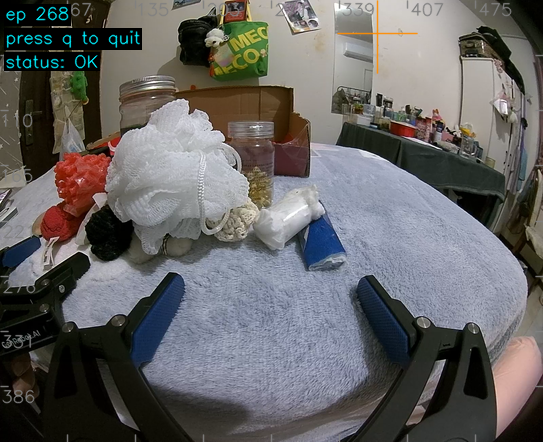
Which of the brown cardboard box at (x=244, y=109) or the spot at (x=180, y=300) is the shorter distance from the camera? the spot at (x=180, y=300)
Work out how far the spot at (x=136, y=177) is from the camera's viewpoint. 9.1 cm
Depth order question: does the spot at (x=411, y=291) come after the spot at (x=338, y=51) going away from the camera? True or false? false
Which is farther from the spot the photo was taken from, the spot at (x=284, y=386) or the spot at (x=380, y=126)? the spot at (x=380, y=126)
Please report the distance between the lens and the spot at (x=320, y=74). 111.1 cm
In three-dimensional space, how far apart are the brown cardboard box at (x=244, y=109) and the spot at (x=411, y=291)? 48.5 cm
